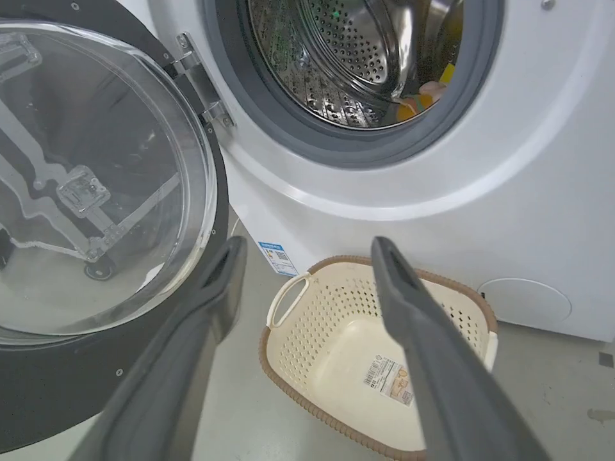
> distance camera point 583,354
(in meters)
0.447 meters.
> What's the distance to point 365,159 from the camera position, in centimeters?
42.0 centimeters.
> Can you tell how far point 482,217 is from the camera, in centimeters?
37.4 centimeters.
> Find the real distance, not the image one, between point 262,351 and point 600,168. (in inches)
17.6 inches.
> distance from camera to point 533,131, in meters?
0.298 meters.
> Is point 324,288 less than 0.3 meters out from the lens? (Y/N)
N.
